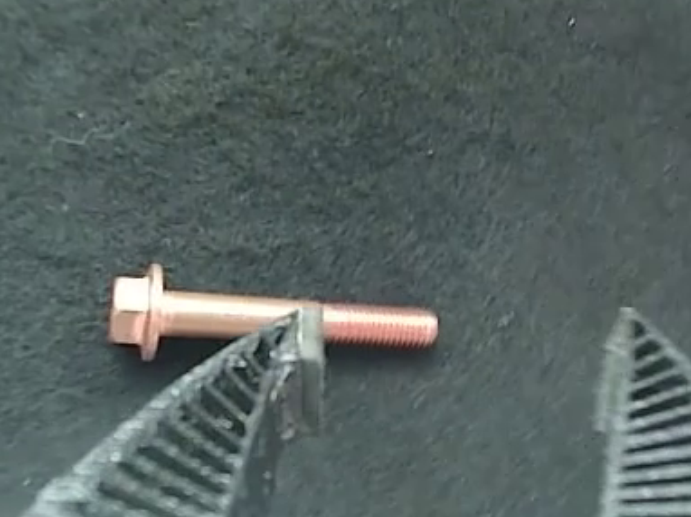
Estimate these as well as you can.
Depth of the surface at (393,24) from the viewer?
211 millimetres
closer to camera: the surface at (140,483) or the surface at (514,42)?
the surface at (140,483)
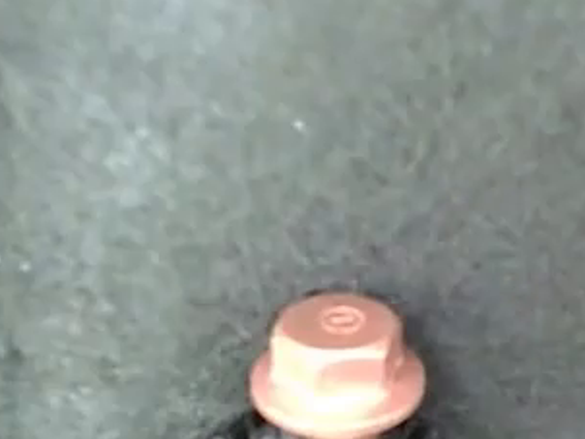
Depth of the copper bolt at (339,372) from the viewer?
108 millimetres
closer to camera: the surface at (26,337) or the surface at (492,147)?
the surface at (492,147)
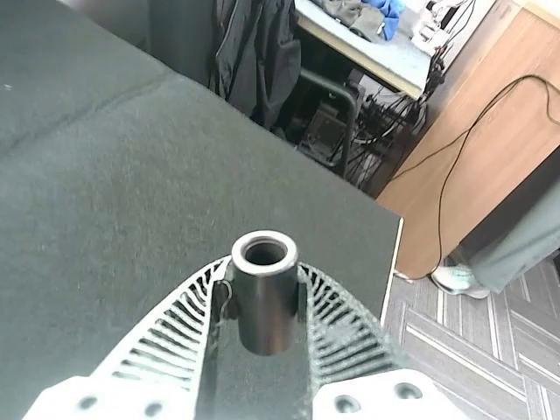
Depth of the dark sleeve at (264,302) from the viewer?
116 millimetres
closer to camera: the surface at (286,150) or the surface at (154,227)?
the surface at (154,227)
